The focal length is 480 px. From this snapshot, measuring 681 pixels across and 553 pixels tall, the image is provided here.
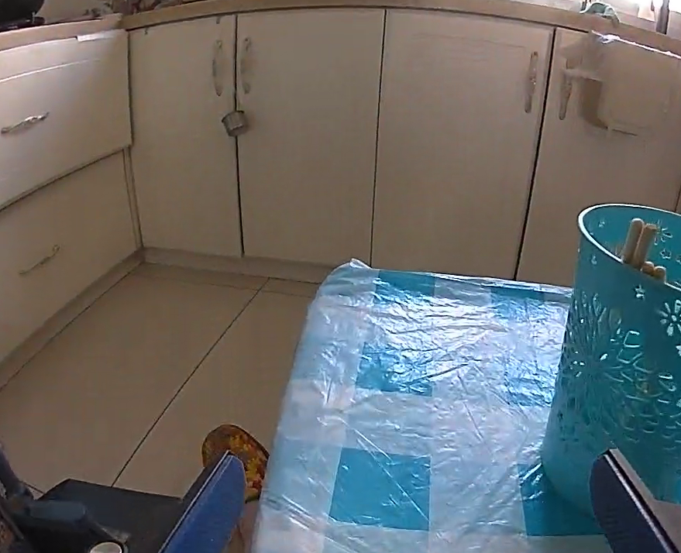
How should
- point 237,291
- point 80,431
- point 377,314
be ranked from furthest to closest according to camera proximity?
1. point 237,291
2. point 80,431
3. point 377,314

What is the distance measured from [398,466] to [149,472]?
0.671 metres

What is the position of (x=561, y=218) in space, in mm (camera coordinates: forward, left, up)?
(1035, -514, 148)

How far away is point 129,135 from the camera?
1247 millimetres

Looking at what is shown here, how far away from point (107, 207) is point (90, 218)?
0.072 m

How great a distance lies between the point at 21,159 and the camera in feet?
2.847

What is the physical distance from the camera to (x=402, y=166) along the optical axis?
110.4 cm

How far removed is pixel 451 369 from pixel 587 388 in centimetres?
15.0

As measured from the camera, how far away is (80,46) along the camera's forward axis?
94.7cm

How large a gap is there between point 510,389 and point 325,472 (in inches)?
6.06

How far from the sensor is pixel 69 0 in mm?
1366

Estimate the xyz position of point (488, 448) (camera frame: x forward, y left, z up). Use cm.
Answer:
(28.1, -9.4, -11.0)

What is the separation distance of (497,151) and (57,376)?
1.160 meters

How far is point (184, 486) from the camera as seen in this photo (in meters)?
0.741

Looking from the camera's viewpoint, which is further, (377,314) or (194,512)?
(377,314)

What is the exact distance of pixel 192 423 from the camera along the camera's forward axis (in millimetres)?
881

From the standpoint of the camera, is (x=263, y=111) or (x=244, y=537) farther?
(x=263, y=111)

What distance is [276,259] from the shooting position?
4.360 feet

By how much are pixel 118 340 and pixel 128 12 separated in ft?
3.921

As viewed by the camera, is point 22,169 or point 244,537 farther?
point 22,169

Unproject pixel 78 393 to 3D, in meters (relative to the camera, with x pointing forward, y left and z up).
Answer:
(0.949, 0.608, -0.244)

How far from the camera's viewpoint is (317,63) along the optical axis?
1.043 m

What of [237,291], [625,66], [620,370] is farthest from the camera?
[237,291]
